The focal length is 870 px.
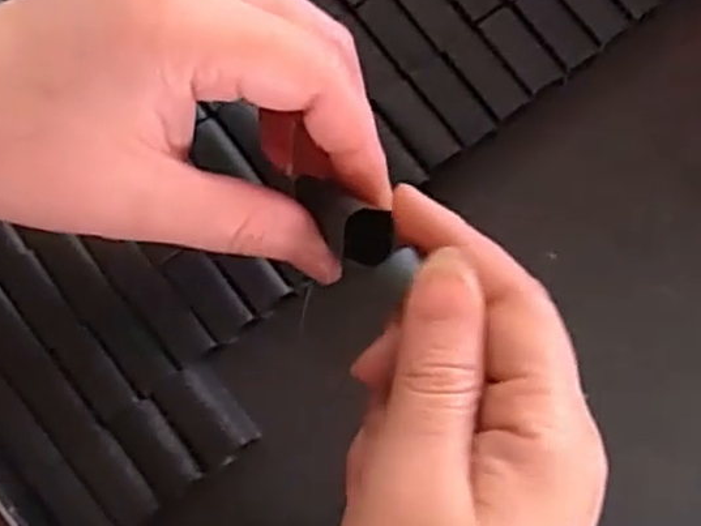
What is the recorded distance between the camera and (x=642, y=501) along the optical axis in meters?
0.279

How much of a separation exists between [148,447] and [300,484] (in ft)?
0.169

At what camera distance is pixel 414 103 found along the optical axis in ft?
0.997

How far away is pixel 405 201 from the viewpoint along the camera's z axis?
0.225 meters

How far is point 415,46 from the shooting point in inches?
12.17

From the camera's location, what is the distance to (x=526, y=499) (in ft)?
0.594

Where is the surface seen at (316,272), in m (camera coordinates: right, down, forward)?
(-0.010, 0.003, 0.240)

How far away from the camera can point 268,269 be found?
0.284 m

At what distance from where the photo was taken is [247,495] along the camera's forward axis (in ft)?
0.908

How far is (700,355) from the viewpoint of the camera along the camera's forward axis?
29.5cm

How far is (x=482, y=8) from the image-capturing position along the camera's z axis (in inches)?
12.36

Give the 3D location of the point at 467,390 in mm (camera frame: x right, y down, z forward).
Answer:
(27, 30, 196)

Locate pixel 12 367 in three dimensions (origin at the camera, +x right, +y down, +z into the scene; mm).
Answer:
(-111, 35, 276)

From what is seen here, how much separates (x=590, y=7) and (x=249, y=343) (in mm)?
166

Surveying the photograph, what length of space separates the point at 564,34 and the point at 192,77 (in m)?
0.155
